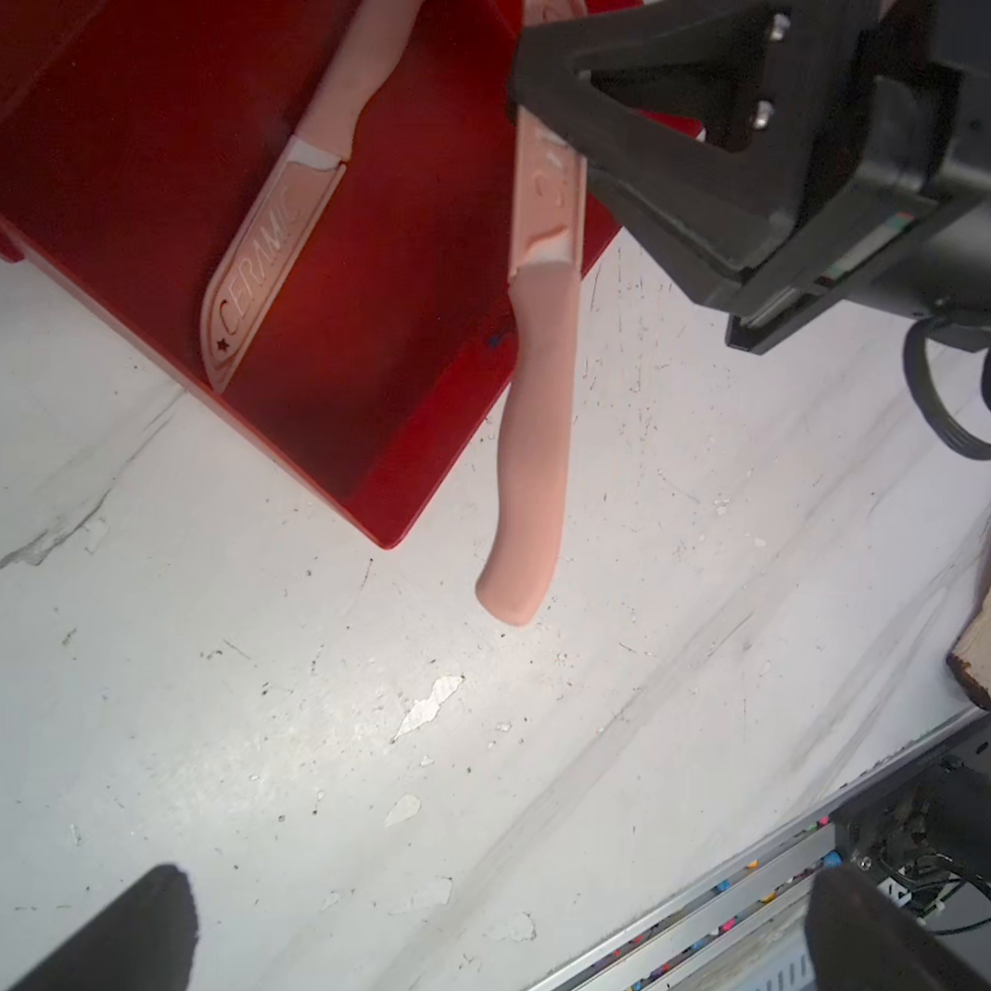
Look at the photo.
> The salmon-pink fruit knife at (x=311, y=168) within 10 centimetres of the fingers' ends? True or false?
False.
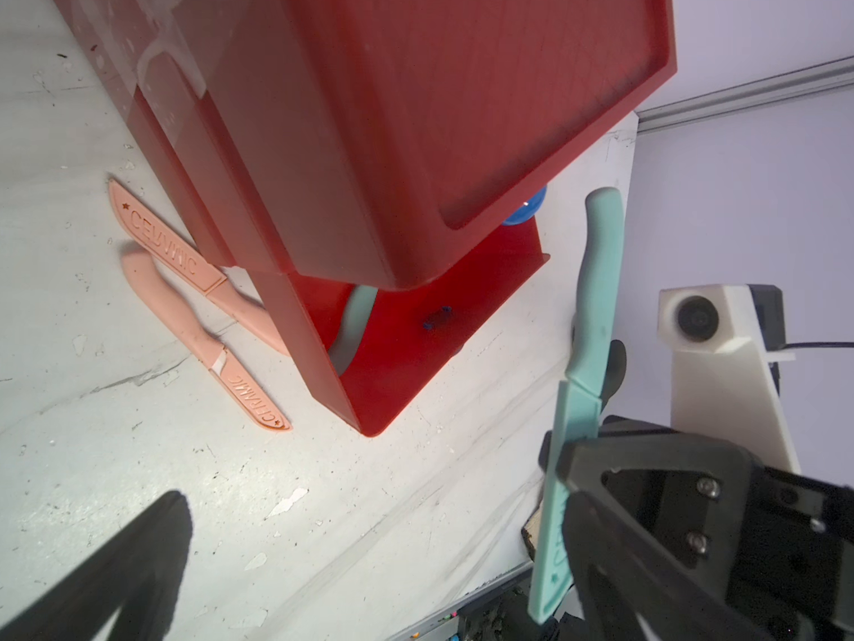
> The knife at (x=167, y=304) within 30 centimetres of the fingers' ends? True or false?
True.
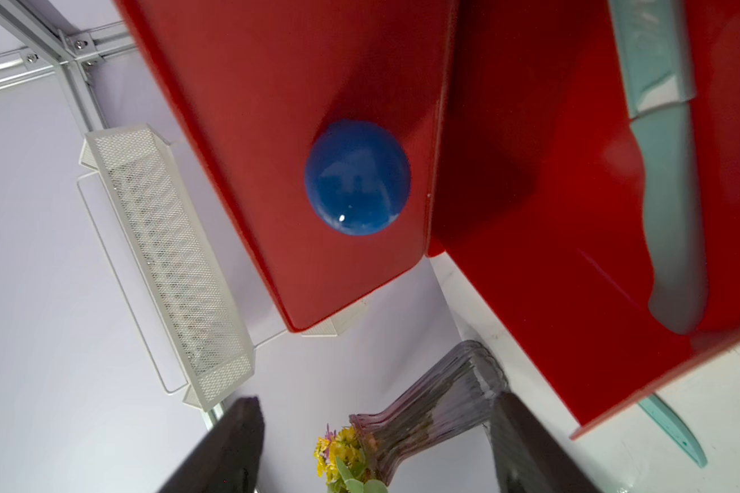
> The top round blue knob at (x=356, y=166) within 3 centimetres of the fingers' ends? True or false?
False.
